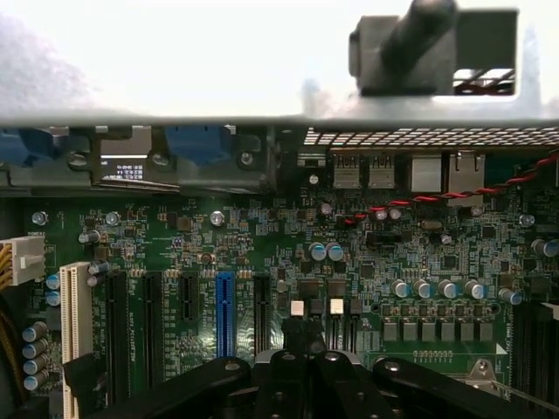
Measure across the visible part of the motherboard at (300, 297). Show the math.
Physical span ≈ 29.1 cm
Edge pixels: (31, 308), (550, 287)
Span in the image = √((550 − 31)² + (308 − 287)²) = 519 px
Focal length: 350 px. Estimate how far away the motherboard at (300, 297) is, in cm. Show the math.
Distance = focal length × physical span ÷ span in the image = 350 × 29.1 ÷ 519 = 19.6 cm
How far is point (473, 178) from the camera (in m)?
0.160
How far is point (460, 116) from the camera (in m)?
0.041
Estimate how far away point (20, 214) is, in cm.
19.2
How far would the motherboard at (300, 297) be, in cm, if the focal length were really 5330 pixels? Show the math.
Distance = focal length × physical span ÷ span in the image = 5330 × 29.1 ÷ 519 = 298.8 cm
